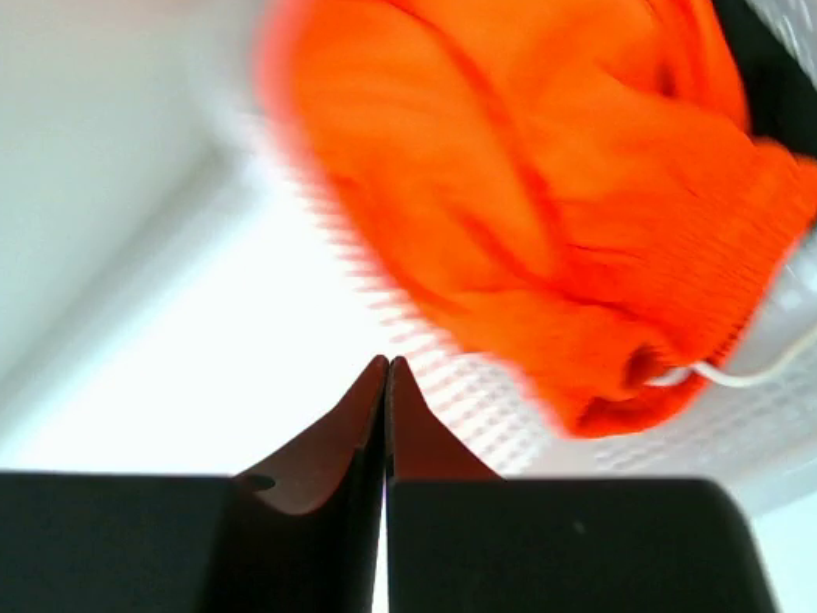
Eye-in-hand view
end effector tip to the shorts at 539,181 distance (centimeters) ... 17.8
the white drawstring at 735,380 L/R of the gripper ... right
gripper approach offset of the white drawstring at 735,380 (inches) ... 3.5
